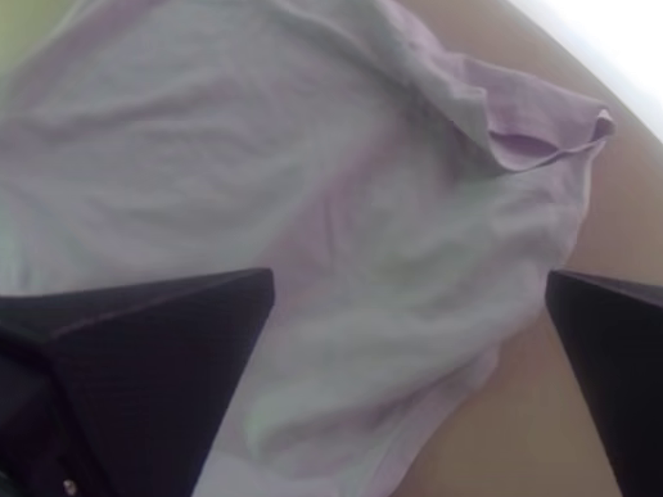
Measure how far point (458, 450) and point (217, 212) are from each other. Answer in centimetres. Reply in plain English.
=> distance from point (458, 450) to point (217, 212) is roughly 25.2 centimeters
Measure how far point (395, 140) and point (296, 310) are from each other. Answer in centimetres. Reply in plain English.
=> distance from point (395, 140) to point (296, 310) is roughly 15.3 centimeters
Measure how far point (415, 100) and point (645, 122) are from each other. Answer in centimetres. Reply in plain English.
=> distance from point (415, 100) to point (645, 122) is roughly 24.7 centimeters
